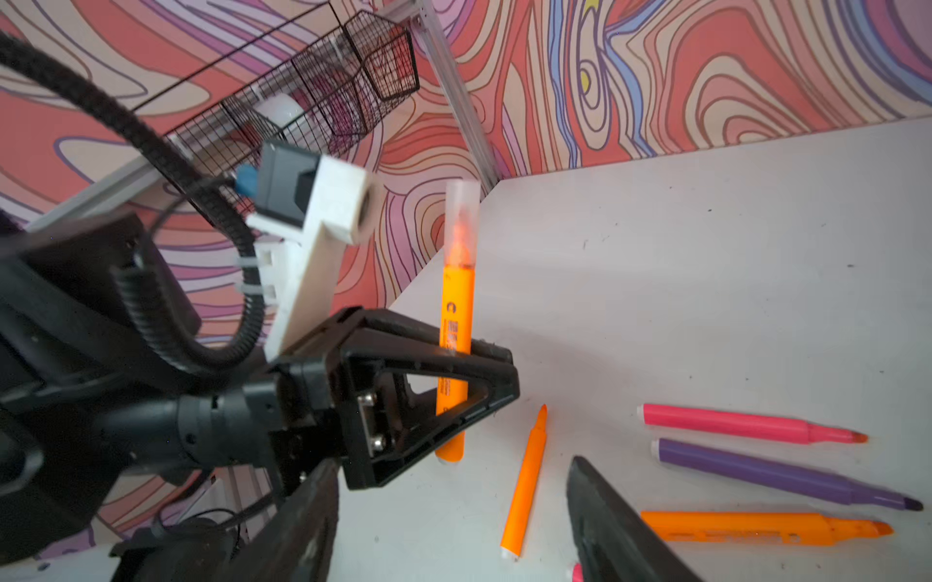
Question: False or true: from the camera, it is false that the frosted pen cap at (461, 222) is left of the pink pen at (746, 423)?
Answer: false

Question: As a shutter curtain closes across the frame starting from the right, which is hidden last, the frosted pen cap at (461, 222) or the broad orange pen at (756, 526)?
Answer: the frosted pen cap

Question: Is it true that the purple pen at (777, 476) is anywhere but the left half of the image?
Answer: yes

Question: If a printed copy of the photo were rotated by 180 degrees once, where would the purple pen at (777, 476) be, right or left?
Answer: left

Question: Looking from the camera, should the label 'the slim orange pen at (524, 484) is on the right of the pink pen at (746, 423)' be rejected?
Answer: yes

